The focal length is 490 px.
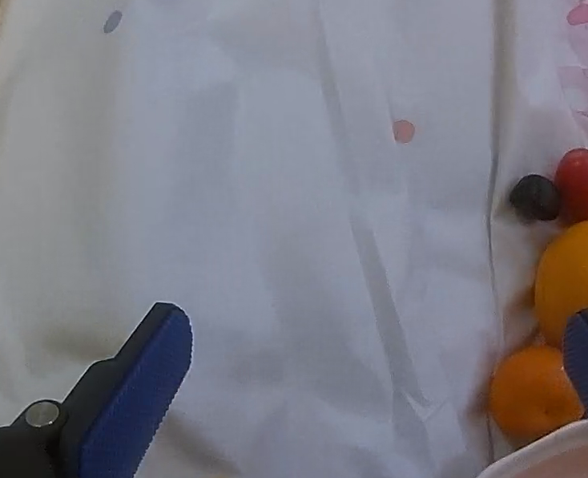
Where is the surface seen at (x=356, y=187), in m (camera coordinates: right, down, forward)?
(0.026, -0.021, 0.202)

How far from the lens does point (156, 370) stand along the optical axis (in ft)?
0.333

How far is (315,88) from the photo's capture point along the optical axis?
0.675 feet

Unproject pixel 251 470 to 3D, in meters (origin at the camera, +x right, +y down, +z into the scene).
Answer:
(-0.018, 0.084, 0.165)

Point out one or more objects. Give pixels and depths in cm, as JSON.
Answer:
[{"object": "white sheet", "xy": [295, 62], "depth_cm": 20.6}]

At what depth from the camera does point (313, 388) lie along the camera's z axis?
186mm

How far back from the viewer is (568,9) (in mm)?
240

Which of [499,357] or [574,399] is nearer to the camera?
[574,399]

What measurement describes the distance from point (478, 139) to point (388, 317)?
0.094 metres

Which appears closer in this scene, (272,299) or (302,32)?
(272,299)

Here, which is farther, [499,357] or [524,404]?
[499,357]

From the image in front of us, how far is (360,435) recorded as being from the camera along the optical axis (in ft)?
0.599

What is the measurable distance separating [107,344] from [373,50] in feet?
0.554

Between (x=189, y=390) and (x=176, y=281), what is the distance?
0.038 meters

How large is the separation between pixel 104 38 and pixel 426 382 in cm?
19.0

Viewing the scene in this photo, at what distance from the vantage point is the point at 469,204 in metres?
0.212

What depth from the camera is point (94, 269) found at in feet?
0.549

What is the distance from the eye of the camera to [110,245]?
16.7 cm
